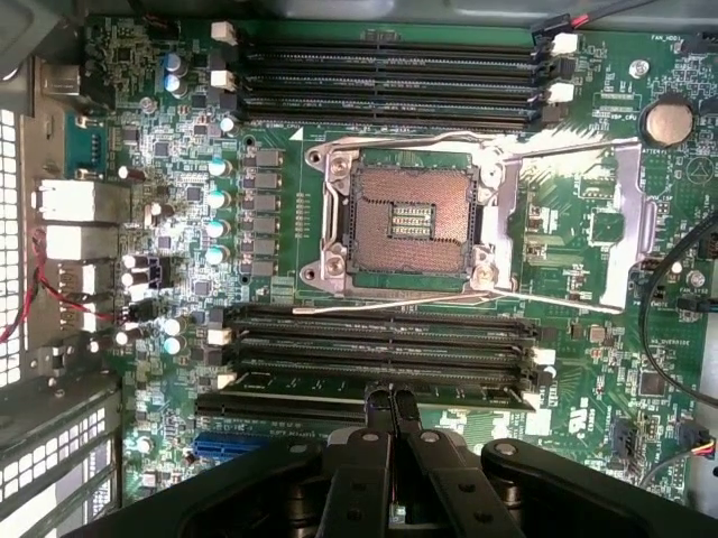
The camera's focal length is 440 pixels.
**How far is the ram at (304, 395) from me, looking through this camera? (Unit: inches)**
Approx. 7.4 in

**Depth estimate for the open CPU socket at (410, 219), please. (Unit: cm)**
Approx. 20.7 cm

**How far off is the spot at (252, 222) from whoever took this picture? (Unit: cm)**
Approx. 20.6 cm

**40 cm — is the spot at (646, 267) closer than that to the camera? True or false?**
True

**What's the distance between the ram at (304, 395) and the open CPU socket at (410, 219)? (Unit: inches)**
Approx. 3.6 in

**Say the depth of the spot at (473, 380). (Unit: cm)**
Approx. 20.9 cm

